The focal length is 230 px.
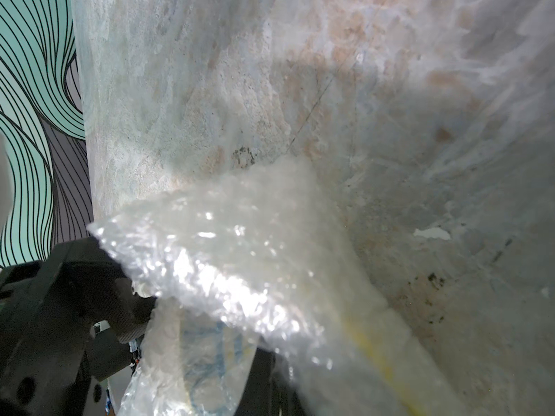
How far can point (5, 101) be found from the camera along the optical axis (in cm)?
39.8

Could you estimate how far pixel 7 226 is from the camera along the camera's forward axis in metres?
0.46

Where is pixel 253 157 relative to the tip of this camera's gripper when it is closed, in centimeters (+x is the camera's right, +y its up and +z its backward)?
(-1.4, 7.9, -4.6)

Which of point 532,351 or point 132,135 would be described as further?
point 132,135

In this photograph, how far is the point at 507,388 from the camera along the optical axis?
3.08 inches

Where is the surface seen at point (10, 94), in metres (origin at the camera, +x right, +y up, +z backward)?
(-0.464, 0.184, -0.399)

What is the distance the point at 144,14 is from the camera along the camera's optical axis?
0.22 m

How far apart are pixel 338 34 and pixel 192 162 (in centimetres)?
13.6

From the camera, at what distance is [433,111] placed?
0.08 meters

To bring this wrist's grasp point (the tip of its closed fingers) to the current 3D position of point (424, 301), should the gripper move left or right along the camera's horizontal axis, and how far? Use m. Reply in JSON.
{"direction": "right", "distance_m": 0.057}

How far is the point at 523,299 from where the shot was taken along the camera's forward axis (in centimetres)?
7.3

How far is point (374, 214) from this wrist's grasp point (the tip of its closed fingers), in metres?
0.06

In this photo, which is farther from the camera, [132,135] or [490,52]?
[132,135]

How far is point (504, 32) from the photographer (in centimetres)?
6.8

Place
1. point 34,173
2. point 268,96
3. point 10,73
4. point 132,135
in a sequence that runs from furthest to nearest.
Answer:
point 34,173, point 10,73, point 132,135, point 268,96

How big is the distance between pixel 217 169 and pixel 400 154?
11.9 cm

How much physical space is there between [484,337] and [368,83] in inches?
3.74

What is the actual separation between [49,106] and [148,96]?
371 millimetres

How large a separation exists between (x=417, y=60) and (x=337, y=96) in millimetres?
31

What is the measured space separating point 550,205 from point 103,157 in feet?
1.59

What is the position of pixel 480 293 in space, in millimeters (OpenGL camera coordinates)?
(68, -27, -80)

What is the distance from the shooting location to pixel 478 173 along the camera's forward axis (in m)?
0.08

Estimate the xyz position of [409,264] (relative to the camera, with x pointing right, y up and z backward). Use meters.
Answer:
(0.052, -0.021, -0.093)

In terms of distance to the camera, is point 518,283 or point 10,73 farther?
point 10,73

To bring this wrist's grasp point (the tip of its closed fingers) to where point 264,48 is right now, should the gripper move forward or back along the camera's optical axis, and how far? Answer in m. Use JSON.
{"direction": "forward", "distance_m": 0.030}

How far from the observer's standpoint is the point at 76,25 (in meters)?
0.38

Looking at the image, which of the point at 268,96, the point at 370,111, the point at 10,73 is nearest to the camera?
the point at 370,111
